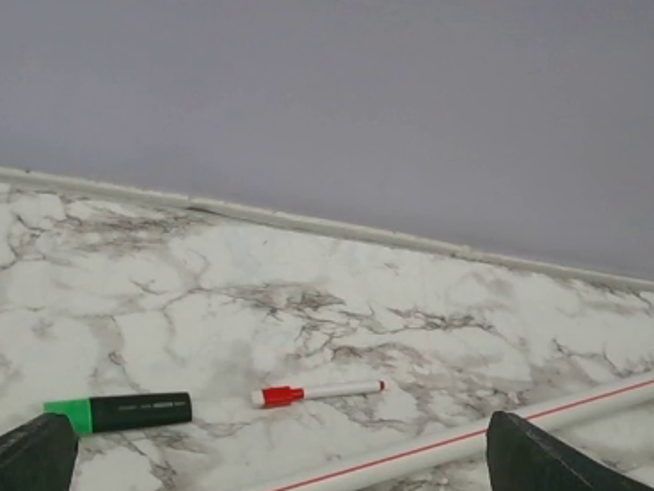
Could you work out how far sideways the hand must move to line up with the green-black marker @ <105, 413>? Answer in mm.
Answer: left: 141
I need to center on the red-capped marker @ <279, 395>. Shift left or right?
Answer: left
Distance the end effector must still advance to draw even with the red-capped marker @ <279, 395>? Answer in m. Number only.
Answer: 0.236
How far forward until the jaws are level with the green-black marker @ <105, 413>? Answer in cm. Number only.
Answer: 20.0
